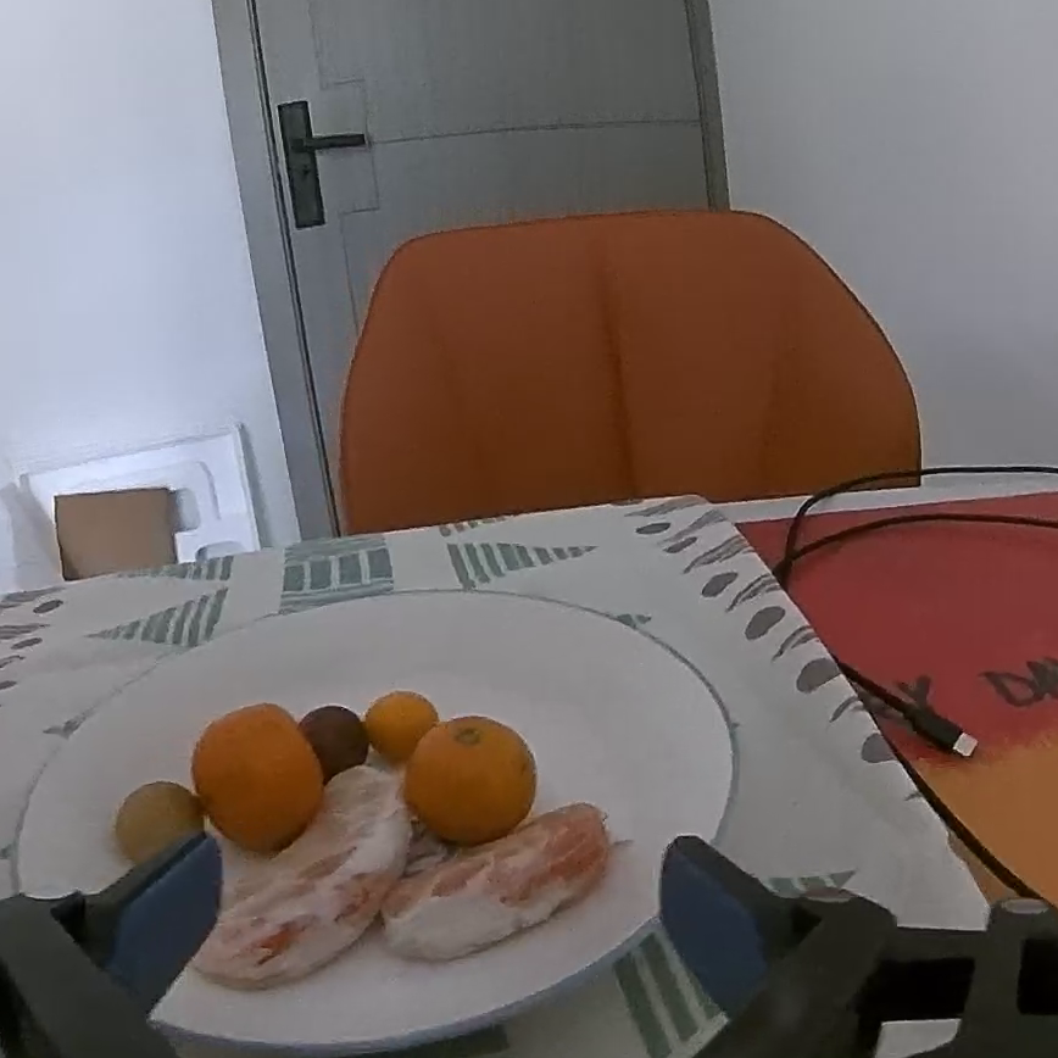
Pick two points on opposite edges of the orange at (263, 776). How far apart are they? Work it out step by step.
True size ≈ 3.7 cm
Edges: (205, 806), (313, 752)
Apparent size = √((313 - 205)² + (806 - 752)²) = 121 px
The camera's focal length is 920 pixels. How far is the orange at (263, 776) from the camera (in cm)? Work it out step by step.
Depth = focal length × true size / apparent size = 920 × 3.7 / 121 = 28.1 cm
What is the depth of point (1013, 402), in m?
0.865
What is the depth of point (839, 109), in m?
1.067
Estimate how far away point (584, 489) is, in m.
0.748
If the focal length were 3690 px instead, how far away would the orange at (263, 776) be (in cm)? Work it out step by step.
Depth = focal length × true size / apparent size = 3690 × 3.7 / 121 = 112.8 cm
